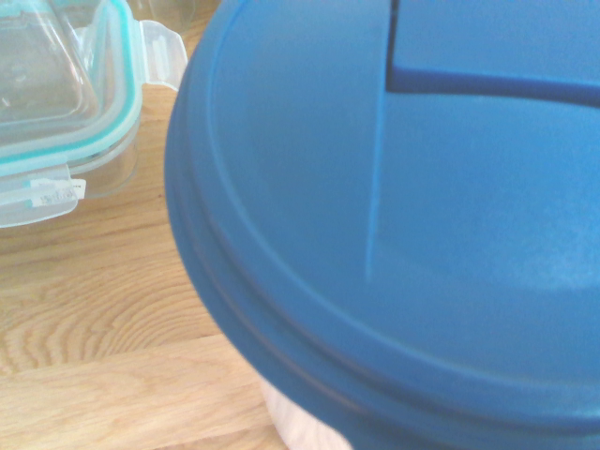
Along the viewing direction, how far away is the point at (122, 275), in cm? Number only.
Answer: 32.1
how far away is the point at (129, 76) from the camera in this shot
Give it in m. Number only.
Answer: 0.305
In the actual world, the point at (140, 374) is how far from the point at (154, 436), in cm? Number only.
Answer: 3.2
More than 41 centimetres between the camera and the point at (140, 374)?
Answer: no
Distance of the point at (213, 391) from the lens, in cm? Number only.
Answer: 29.2
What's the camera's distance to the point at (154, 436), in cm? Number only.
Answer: 28.1
